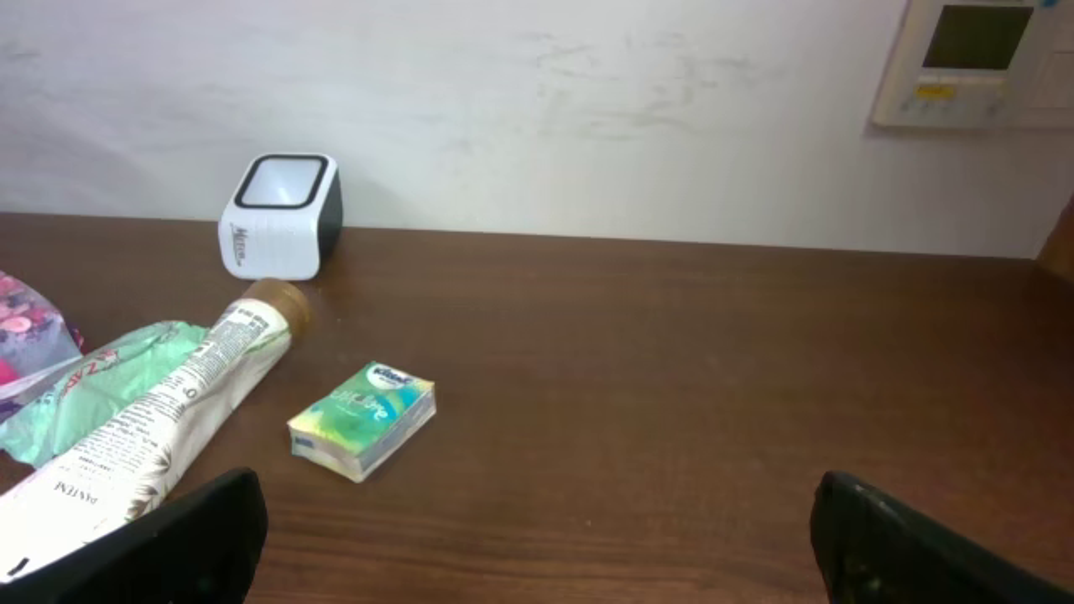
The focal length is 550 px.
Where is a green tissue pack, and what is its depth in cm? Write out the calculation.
Pixel: (363, 420)
Opposite edges: (314, 460), (410, 376)
Span in the image = √((410 − 314)² + (460 − 376)²) = 128 px
Physical span ≈ 7.3 cm
Distance from the camera = focal length × physical span / span in the image = 550 × 7.3 / 128 = 31.4 cm
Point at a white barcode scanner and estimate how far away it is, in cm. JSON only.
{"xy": [281, 220], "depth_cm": 48.9}
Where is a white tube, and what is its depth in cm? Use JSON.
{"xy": [109, 479], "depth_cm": 26.5}
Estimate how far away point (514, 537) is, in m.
0.280
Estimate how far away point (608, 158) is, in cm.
58.9
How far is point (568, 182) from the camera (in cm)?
60.3
